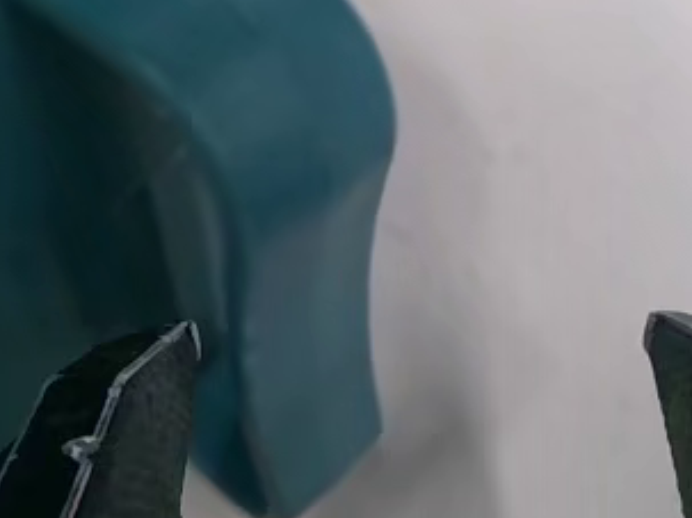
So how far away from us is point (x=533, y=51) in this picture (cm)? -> 18.8cm
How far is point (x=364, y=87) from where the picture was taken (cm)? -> 7.0cm
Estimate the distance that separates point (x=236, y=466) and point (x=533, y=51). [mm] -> 117mm
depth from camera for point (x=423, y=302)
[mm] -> 144mm
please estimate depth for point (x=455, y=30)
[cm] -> 19.2cm
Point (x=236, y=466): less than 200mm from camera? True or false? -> True
